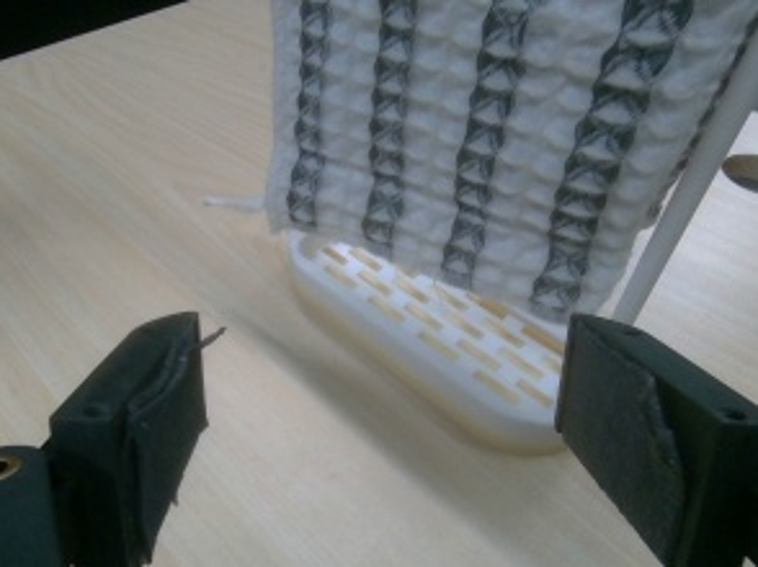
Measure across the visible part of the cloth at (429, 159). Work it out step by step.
Real span ~ 14.1 cm
Endpoints: (274, 159), (681, 159)
Apparent span = 681 - 274 = 407 px
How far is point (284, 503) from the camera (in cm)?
21.9
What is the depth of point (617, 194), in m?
0.154
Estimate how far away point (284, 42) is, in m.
0.196
